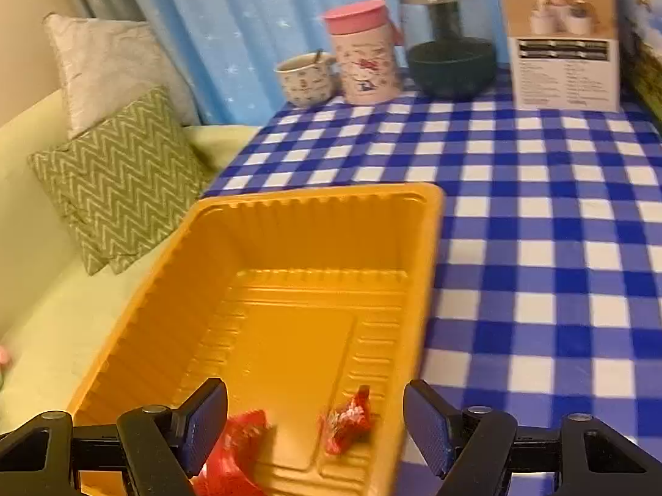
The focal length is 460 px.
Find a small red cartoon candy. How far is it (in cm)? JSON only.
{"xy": [345, 423], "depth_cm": 25.6}
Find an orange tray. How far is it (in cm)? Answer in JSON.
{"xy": [290, 296], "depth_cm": 37.8}
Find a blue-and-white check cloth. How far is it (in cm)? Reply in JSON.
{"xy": [609, 271], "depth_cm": 29.4}
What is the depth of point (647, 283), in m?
0.274
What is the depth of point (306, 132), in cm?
59.9
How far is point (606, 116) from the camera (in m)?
0.438
